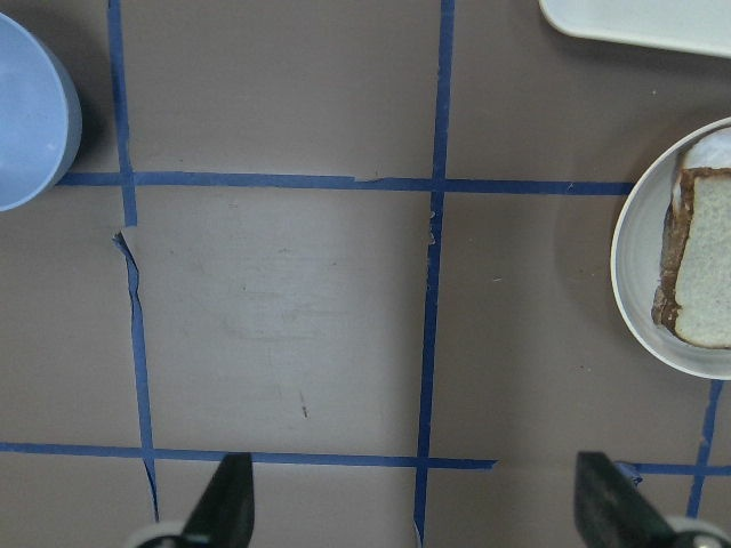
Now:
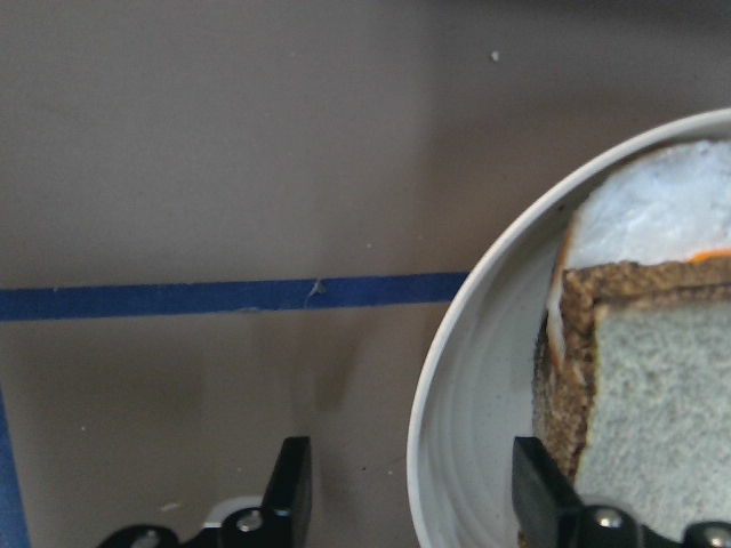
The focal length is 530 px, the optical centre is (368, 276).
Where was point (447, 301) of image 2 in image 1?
[625, 194]
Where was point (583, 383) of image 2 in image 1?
[688, 209]
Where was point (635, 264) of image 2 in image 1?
[710, 168]
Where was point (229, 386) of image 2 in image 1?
[529, 226]
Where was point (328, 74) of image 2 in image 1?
[585, 98]
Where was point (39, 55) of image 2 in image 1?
[482, 91]
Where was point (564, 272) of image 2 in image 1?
[682, 170]
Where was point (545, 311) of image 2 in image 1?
[671, 195]
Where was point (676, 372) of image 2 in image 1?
[725, 208]
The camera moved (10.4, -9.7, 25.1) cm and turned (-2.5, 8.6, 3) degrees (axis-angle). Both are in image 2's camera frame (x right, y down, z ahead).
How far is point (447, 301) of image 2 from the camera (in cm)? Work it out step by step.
In image 1: (625, 194)
Lens distortion: small
Corrected for the turn = (625, 194) rotated by (2.5, -8.6, -3) degrees = (529, 165)
Disparity in y = 165 - 301 = -136 px
Pixels from centre = 165 - 276 = -111 px
Depth = (focal length × move down - pixels from centre × move ahead) / disparity = (530 × (-9.7) - (-111) × 25.1) / (-136) = (-5141 - (-2786.1)) / (-136) = -2354.9 / (-136) = 17.3 cm
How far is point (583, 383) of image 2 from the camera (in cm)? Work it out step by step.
In image 1: (688, 209)
Lens distortion: small
Corrected for the turn = (688, 209) rotated by (2.5, -8.6, -3) degrees = (585, 178)
Disparity in y = 178 - 383 = -205 px
Pixels from centre = 178 - 276 = -98 px
Depth = (focal length × move down - pixels from centre × move ahead) / disparity = (530 × (-9.7) - (-98) × 25.1) / (-205) = (-5141 - (-2459.8)) / (-205) = -2681.2 / (-205) = 13.1 cm
